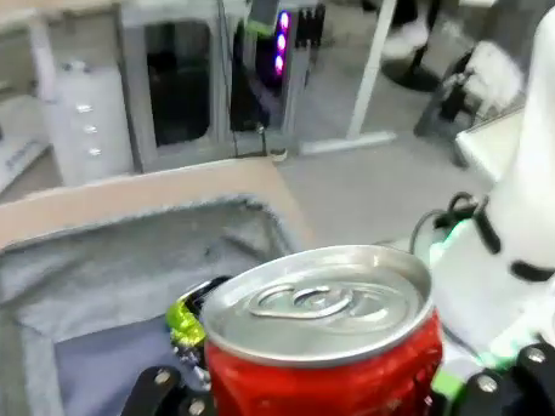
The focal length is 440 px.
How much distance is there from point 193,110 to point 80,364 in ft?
4.754

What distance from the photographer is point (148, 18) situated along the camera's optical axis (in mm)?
1145

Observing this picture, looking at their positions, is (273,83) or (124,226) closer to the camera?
(124,226)

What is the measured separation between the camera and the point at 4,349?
0.807 ft

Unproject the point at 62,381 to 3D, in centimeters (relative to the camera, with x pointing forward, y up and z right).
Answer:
(28.1, -12.7, -15.9)

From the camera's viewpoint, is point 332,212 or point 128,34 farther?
point 332,212

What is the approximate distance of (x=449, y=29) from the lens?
3008mm

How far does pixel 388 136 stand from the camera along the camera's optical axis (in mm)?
2008

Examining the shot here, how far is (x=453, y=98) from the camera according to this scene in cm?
195.4

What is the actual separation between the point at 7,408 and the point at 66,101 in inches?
52.05

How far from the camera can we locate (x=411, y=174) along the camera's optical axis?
1.873 metres

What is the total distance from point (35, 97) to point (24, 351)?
205.0cm

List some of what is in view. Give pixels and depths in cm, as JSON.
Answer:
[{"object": "basket floor", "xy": [102, 362], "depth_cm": 29.9}]

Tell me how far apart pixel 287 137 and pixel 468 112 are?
932 millimetres

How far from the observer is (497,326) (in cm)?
44.6

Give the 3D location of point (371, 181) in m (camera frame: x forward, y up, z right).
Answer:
(1.803, 0.112, 0.389)

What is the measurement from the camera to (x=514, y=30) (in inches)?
96.89

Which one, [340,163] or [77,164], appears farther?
[340,163]
